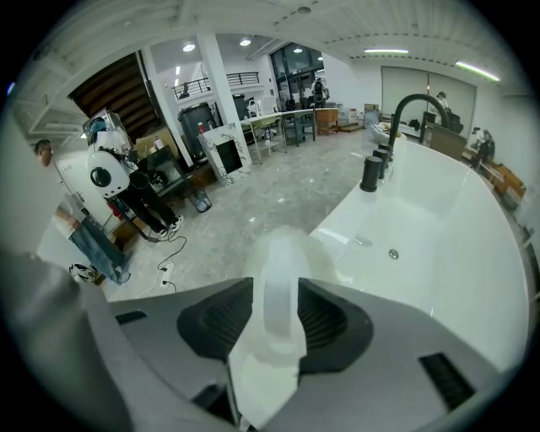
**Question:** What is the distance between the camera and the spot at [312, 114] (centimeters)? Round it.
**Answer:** It's 239 centimeters away.

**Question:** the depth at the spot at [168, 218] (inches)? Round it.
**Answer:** Its depth is about 47 inches.

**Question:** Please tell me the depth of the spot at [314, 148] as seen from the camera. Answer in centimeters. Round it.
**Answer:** I'd estimate 235 centimeters.

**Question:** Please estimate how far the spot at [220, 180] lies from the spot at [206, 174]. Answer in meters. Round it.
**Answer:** I'd say 0.33 meters.

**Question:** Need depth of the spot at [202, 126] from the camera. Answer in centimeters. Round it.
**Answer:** I'd estimate 148 centimeters.

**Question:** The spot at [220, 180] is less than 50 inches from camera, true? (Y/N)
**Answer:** N

